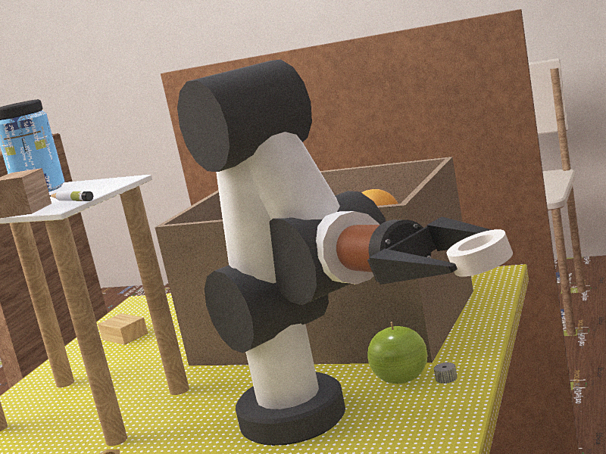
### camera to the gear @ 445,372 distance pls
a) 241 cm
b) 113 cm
b) 113 cm

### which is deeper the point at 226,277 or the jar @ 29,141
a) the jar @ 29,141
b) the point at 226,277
a) the jar @ 29,141

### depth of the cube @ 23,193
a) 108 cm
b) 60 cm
a) 108 cm

